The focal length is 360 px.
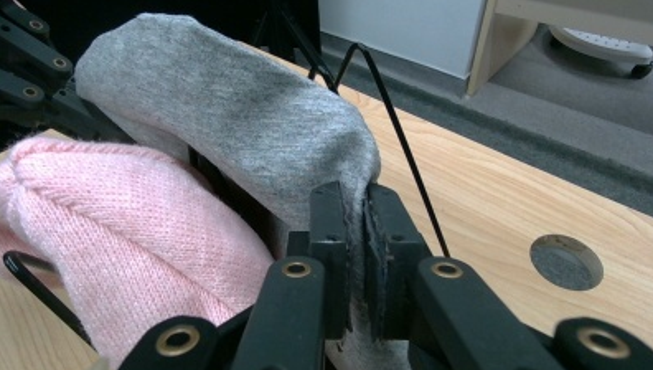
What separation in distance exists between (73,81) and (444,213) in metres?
0.28

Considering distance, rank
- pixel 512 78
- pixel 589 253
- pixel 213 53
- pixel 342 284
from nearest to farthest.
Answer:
pixel 342 284 < pixel 213 53 < pixel 589 253 < pixel 512 78

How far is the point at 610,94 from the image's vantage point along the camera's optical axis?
1323mm

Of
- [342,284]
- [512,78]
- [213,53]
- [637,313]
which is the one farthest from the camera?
[512,78]

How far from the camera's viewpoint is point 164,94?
125mm

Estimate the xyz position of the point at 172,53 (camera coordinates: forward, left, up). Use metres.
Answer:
(0.121, 0.052, 0.045)

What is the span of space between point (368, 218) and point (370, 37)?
1603mm

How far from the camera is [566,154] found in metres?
1.15

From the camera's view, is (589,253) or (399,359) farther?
(589,253)

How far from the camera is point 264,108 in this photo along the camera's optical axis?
0.12 metres

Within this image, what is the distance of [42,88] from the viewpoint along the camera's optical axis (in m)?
0.17

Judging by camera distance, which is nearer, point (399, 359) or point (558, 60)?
point (399, 359)

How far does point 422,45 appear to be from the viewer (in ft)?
4.59

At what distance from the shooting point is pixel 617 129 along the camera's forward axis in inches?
47.17

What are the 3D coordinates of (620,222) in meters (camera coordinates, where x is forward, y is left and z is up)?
(0.296, -0.242, -0.031)

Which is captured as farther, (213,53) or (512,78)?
(512,78)

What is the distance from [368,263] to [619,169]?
132.4cm

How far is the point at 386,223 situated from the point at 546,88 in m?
1.59

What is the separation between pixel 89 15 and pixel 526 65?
5.237 feet

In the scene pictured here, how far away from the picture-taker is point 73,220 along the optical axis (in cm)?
9.4

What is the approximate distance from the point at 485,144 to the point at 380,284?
1256mm

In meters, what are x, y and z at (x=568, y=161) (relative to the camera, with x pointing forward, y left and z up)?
(1.128, -0.756, 0.074)

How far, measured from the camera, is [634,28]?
96.9 centimetres
